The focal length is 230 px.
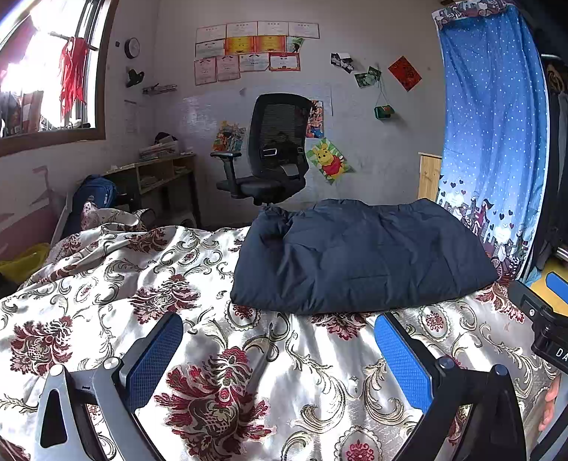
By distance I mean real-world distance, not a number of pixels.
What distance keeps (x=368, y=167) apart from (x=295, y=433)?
228.2cm

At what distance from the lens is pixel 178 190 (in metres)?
2.031

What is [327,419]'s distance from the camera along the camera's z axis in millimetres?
207

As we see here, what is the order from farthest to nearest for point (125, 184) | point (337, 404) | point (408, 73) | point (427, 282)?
point (408, 73) > point (125, 184) > point (427, 282) > point (337, 404)

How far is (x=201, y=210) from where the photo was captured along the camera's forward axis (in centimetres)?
213.4

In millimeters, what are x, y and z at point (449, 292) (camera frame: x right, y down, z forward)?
(303, 105, 327)

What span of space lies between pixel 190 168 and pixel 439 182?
1.868 metres

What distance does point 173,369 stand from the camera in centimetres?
22.2

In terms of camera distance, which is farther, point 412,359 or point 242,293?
point 242,293

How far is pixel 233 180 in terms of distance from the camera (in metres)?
1.247

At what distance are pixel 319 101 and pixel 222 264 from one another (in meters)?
1.914

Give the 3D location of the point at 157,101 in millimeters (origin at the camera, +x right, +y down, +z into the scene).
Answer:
(-1186, -1260, 1695)

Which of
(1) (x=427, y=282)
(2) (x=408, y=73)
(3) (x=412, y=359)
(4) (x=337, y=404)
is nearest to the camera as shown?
(3) (x=412, y=359)

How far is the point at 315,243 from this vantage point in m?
0.421

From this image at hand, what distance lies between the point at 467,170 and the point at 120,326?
139.3 cm

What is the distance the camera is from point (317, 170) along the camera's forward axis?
2.109 meters

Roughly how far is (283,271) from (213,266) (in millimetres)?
254

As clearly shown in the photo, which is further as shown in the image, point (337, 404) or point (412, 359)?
point (337, 404)

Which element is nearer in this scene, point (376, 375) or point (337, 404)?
point (337, 404)

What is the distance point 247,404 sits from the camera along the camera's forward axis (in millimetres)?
231

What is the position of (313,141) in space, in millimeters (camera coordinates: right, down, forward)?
(276, -833, 2014)

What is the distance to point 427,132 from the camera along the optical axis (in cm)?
202.0

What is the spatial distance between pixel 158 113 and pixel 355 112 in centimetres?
186.2
